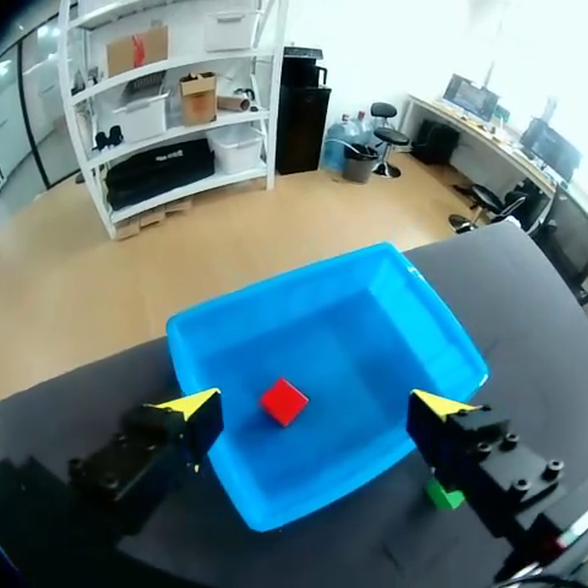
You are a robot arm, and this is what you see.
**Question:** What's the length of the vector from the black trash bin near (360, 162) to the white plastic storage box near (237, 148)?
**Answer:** 88.1 centimetres

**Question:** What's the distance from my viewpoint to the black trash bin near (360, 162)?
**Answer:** 165.8 centimetres

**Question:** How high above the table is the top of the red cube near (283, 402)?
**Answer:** 3.8 centimetres

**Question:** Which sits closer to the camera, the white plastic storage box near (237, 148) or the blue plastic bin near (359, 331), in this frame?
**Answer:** the blue plastic bin

